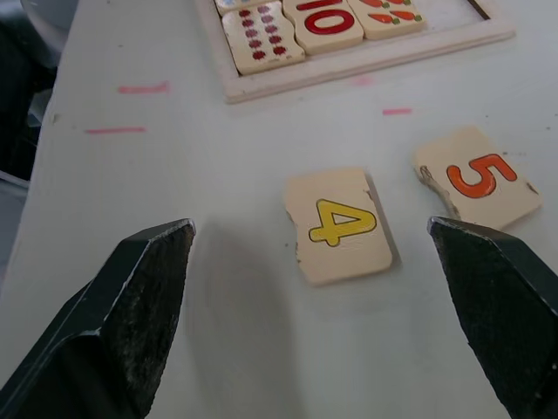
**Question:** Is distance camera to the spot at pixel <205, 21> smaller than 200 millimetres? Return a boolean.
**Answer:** true

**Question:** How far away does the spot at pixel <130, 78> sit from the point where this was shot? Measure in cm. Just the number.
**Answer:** 13.8

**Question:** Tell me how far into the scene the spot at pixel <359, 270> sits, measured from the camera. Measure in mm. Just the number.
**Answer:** 99

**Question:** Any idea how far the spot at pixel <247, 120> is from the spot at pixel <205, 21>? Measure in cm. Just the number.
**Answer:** 5.9

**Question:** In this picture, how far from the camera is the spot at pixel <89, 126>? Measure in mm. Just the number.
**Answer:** 128

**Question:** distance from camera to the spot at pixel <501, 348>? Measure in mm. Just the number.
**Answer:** 70

